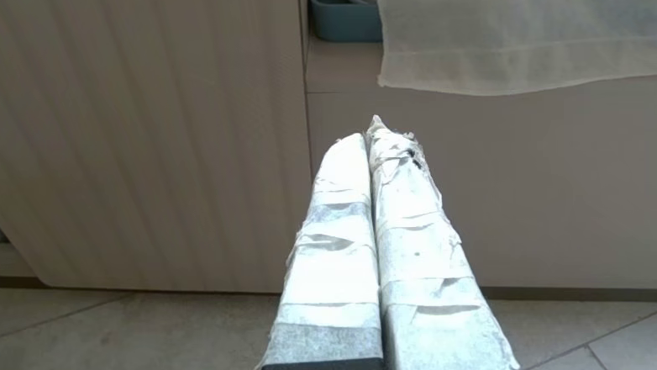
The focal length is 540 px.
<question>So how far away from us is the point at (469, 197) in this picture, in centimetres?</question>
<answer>The depth is 61cm.</answer>
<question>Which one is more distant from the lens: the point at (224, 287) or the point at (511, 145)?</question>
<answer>the point at (224, 287)</answer>
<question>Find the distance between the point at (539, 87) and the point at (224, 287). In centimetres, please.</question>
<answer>It's about 49cm.</answer>
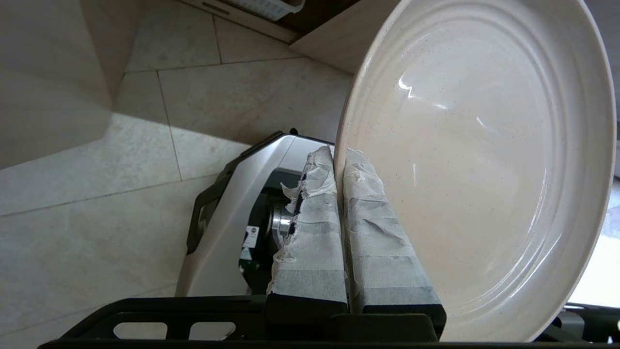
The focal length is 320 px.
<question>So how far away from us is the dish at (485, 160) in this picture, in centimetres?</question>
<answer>The depth is 18cm.</answer>
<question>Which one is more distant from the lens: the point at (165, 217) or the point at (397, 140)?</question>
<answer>the point at (165, 217)</answer>
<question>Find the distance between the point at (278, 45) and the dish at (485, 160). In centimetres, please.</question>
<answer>It's about 93cm.</answer>
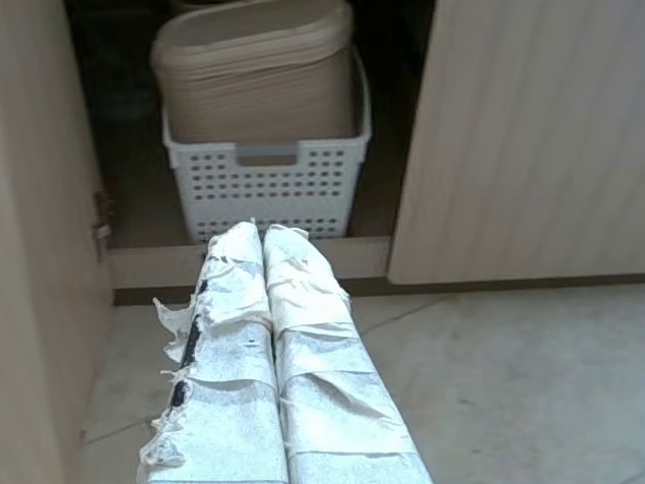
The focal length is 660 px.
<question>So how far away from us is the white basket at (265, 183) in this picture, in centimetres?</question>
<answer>The depth is 86cm.</answer>
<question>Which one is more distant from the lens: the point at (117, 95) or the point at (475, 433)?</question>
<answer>the point at (117, 95)</answer>
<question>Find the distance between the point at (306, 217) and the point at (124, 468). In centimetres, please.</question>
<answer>It's about 41cm.</answer>
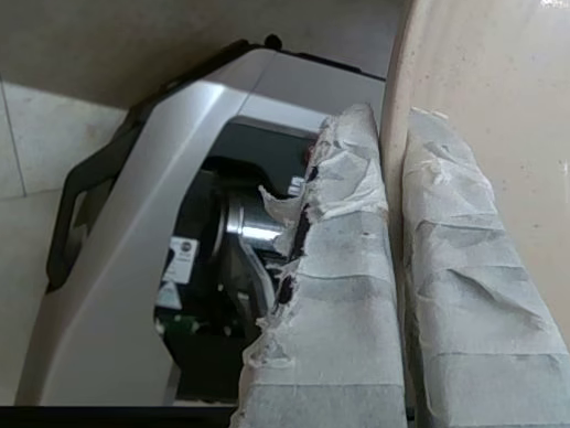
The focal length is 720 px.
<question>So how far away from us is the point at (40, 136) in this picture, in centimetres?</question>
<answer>The depth is 105cm.</answer>
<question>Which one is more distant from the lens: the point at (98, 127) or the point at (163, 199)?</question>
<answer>the point at (98, 127)</answer>
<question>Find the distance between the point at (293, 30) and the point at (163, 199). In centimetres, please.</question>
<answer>It's about 40cm.</answer>
